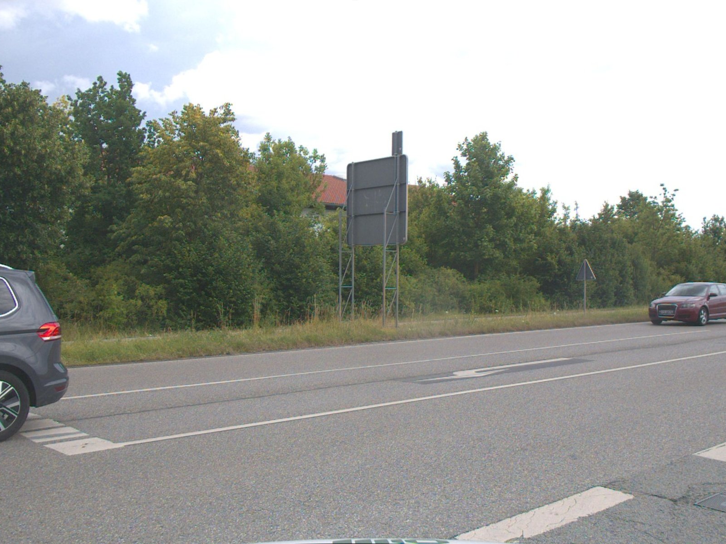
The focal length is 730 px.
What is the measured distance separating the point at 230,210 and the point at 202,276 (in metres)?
3.95

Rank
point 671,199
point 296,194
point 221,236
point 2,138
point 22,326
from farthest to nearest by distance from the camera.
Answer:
point 671,199 > point 296,194 > point 221,236 > point 2,138 > point 22,326

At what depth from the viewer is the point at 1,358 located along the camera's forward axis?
268 inches

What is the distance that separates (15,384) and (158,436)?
1429 mm

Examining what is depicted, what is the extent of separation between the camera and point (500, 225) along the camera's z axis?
35.1 meters

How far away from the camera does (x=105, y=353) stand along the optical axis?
14272 mm

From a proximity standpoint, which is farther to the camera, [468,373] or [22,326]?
[468,373]

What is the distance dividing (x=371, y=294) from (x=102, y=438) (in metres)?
21.8

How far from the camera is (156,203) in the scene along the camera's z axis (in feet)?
81.4

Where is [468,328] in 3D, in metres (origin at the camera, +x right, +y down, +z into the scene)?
(3.00, 1.54, 20.82)

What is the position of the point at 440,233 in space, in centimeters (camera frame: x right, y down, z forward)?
(378, -180, 3553)

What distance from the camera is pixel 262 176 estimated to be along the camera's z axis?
1252 inches

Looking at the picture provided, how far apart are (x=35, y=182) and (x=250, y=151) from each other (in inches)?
306

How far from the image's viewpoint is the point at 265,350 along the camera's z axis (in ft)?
53.4

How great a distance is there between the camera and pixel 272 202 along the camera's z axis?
30829 millimetres

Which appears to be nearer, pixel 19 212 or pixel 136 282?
pixel 19 212

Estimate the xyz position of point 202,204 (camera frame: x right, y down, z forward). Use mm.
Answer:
(-5325, -2134, 24155)

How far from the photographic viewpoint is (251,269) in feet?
80.3

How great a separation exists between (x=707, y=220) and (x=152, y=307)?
4604 cm

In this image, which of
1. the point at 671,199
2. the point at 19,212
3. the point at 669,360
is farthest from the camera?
the point at 671,199

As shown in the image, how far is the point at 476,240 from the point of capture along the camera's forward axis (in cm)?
3528

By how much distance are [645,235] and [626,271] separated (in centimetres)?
700
